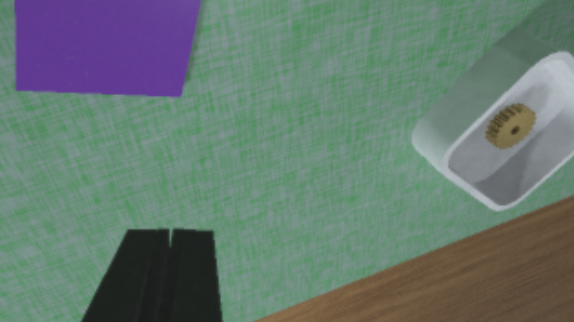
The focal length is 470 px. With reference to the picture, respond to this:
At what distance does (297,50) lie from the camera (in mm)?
338

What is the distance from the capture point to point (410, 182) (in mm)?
498

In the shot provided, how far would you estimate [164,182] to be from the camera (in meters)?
0.36

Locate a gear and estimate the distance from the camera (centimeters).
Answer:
(511, 126), 47.9 centimeters

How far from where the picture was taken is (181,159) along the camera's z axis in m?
0.35

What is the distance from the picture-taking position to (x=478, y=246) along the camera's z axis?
2.61 meters

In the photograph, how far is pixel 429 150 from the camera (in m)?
0.43

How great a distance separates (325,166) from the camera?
428 millimetres

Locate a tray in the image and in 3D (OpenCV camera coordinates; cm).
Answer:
[487, 88], at (15.9, -6.1, 41.1)

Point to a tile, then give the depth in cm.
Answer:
(104, 4), 25.3 cm

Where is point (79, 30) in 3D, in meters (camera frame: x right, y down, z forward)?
(-0.121, -0.076, 0.255)

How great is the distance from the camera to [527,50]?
403 millimetres
